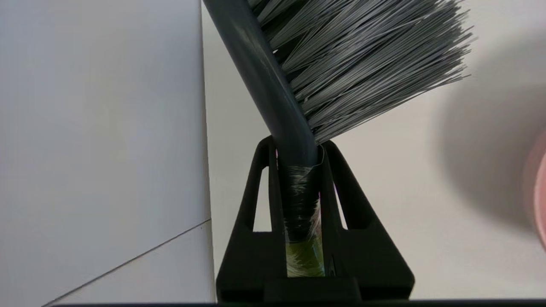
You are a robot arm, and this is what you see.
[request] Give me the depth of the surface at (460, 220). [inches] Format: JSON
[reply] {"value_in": 9.0}
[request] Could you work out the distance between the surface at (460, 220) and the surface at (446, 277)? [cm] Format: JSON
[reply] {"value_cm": 5.2}
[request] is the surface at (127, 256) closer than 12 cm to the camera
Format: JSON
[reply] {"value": false}
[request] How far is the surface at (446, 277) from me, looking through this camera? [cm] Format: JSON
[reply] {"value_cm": 23.7}
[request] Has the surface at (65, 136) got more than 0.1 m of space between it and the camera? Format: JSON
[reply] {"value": true}
